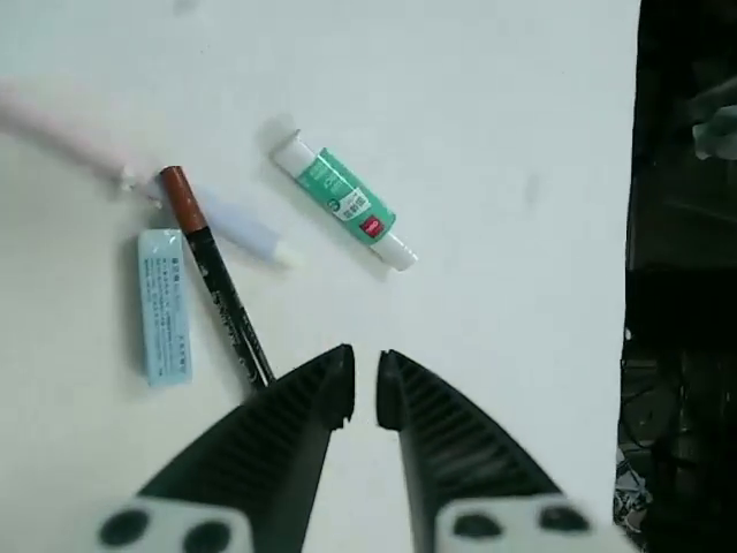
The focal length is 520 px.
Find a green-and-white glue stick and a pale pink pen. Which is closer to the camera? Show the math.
Green-and-white glue stick: at (343, 207), depth ~ 25.5 cm
Pale pink pen: at (63, 126), depth ~ 20.3 cm
Compare the depths: 20.3 < 25.5
Closer to the camera: pale pink pen
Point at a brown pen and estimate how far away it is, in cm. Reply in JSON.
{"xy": [215, 278], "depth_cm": 22.2}
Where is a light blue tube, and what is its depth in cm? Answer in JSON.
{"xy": [165, 304], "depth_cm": 21.5}
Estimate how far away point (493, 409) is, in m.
0.322
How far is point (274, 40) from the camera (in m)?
0.250
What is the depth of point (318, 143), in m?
0.261
